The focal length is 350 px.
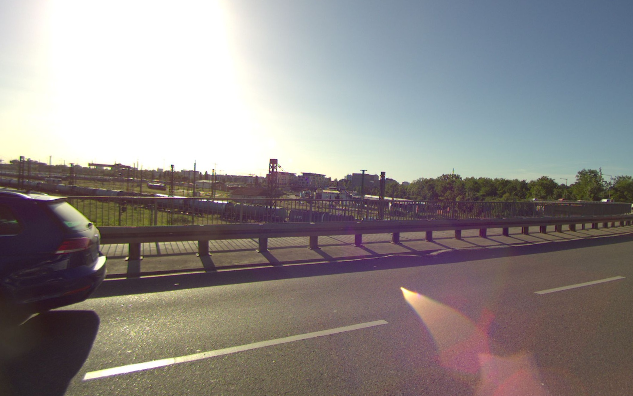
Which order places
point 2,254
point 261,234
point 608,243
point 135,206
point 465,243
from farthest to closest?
point 608,243, point 465,243, point 261,234, point 135,206, point 2,254

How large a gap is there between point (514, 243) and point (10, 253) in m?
11.8

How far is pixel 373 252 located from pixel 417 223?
2177mm

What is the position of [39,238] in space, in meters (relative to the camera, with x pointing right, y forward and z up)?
(-2.81, 3.59, -0.39)

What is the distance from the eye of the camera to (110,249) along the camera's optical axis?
3.77m

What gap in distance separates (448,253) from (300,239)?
12.7 feet

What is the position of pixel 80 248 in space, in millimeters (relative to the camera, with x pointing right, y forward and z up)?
(-2445, 3663, -506)

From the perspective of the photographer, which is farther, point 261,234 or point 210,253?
point 261,234

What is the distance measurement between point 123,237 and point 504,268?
6792 mm

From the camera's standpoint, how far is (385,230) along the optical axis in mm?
11397

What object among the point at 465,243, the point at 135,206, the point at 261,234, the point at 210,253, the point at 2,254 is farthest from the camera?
the point at 465,243

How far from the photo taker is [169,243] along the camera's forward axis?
426 centimetres

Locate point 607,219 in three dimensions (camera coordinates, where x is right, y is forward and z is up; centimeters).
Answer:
(1582, 1856, -114)

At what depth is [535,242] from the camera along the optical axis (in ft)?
36.0

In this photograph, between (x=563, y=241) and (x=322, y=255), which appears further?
(x=563, y=241)

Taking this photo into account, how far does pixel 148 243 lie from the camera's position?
13.2ft

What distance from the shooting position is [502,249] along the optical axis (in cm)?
972

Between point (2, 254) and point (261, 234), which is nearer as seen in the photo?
point (2, 254)

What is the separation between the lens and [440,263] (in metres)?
7.45

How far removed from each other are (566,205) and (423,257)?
1910 cm

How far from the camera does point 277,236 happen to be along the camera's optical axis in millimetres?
9622

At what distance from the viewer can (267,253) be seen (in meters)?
7.87

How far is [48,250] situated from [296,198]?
8.19 meters
